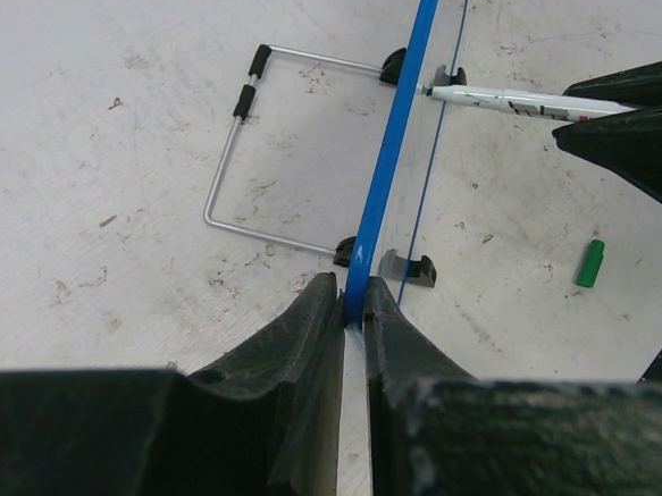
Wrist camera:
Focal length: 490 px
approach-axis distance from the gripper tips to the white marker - 3.4 inches.
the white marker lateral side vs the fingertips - Right.
